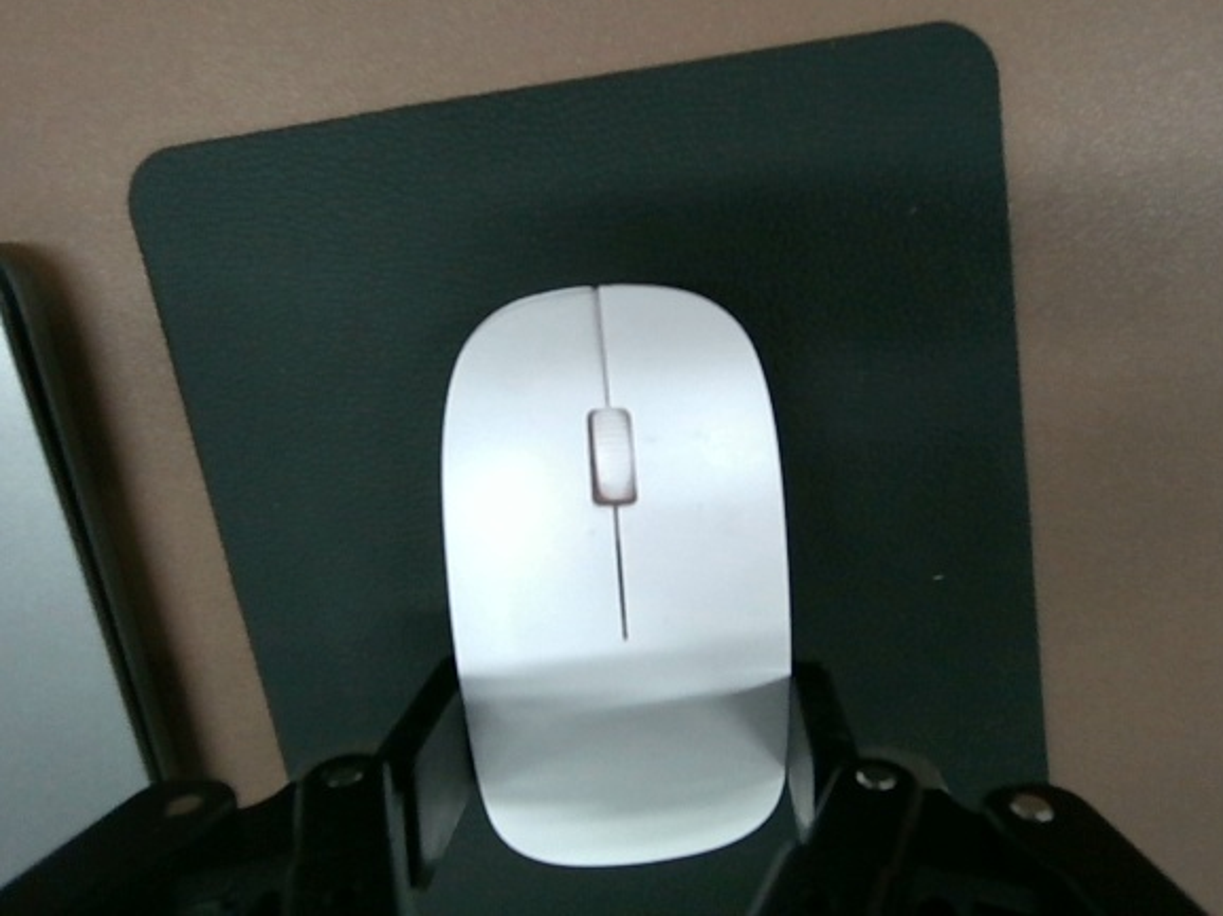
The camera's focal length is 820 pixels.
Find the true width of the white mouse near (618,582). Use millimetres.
About 57 mm.

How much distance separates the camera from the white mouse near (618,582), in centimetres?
About 14.0 cm.

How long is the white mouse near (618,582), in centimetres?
About 10.6 cm.

